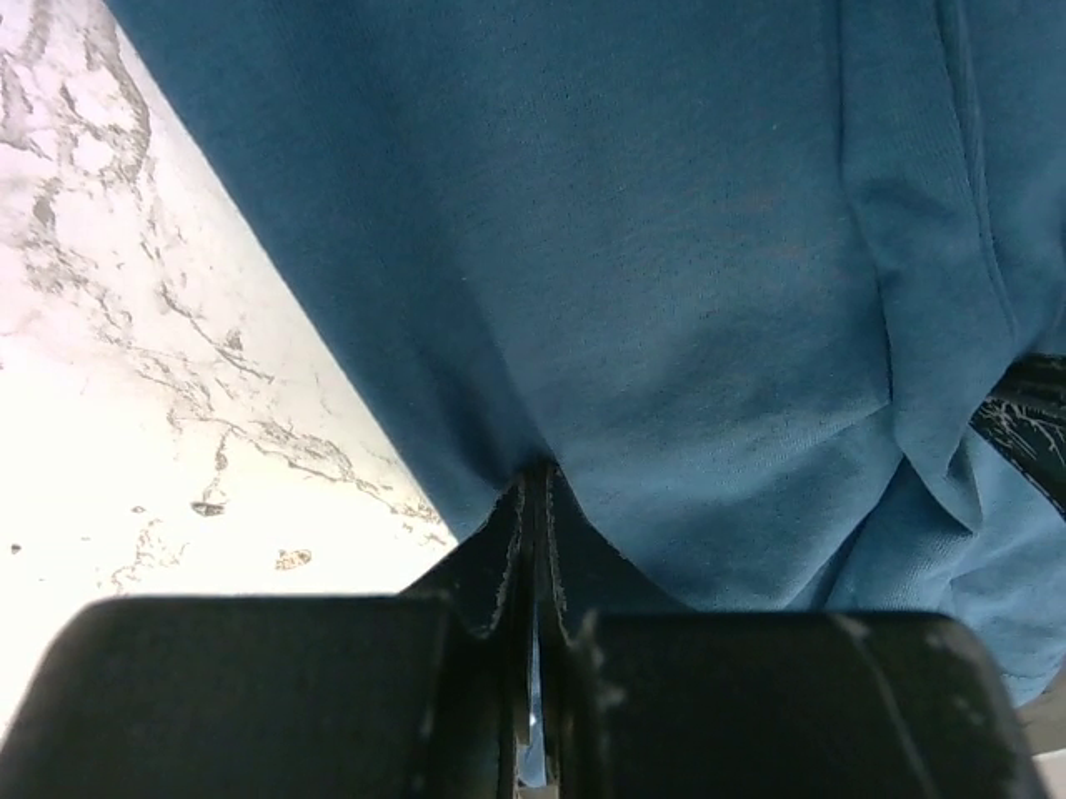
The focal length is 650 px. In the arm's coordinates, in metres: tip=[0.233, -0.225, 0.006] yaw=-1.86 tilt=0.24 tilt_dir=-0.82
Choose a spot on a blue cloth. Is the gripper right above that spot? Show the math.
Blue cloth: at (720, 257)
Where the gripper would land: (534, 478)
Offset right in the image ~ 0.035 m
Offset up in the image ~ 0.054 m
Image right, in the arm's axes = (cos(yaw), sin(yaw)) = (cos(-1.86), sin(-1.86)) = (-0.285, -0.958)
Image up, in the arm's axes = (-sin(yaw), cos(yaw)) = (0.958, -0.285)
Move = offset right * image right + offset up * image up = 0.035 * (-0.285, -0.958) + 0.054 * (0.958, -0.285) = (0.042, -0.049) m
Goal = tip + move = (0.233, -0.225) + (0.042, -0.049) = (0.275, -0.274) m
Length of the move = sqrt(0.042**2 + (-0.049)**2) = 0.065 m
Lined up (within 0.02 m)? 0.065 >= 0.02, so no
